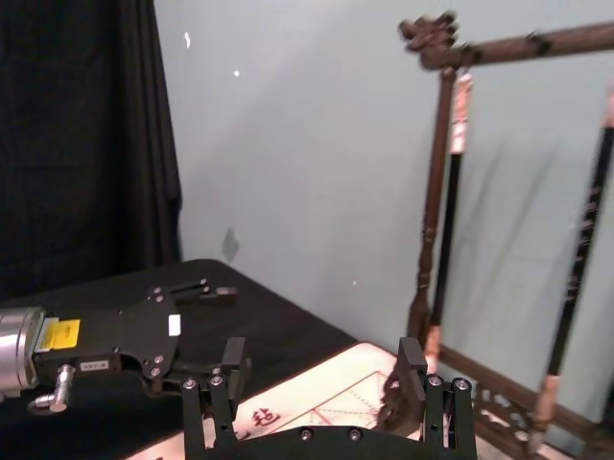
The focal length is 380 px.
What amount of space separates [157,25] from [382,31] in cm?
64.4

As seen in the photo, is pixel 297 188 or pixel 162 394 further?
pixel 297 188

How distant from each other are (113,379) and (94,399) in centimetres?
3.2

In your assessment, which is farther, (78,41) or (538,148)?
(78,41)

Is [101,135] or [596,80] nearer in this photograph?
[596,80]

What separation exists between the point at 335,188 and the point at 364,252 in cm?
9.8

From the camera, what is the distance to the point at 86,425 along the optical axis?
366mm

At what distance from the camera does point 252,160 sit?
660 millimetres

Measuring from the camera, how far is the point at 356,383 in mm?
431

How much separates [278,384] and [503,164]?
12.99 inches

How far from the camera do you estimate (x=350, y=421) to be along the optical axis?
14.82 inches

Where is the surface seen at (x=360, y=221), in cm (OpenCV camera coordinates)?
(7.3, -1.1, 50.0)

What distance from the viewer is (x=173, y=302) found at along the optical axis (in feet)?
1.042

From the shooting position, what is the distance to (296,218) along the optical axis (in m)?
0.597

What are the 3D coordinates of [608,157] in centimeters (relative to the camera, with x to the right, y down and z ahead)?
(16.3, -3.9, 20.1)

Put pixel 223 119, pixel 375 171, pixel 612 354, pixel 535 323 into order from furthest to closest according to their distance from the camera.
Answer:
pixel 223 119 → pixel 375 171 → pixel 535 323 → pixel 612 354

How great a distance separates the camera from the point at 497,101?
34.5 cm

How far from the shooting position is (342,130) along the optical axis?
1.633ft

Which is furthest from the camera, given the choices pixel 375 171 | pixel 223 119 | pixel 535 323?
pixel 223 119

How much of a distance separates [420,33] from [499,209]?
0.178 metres

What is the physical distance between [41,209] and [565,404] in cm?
90.6

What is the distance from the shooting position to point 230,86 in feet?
2.212

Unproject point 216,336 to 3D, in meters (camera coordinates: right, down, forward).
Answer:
(-0.123, 0.148, 0.524)
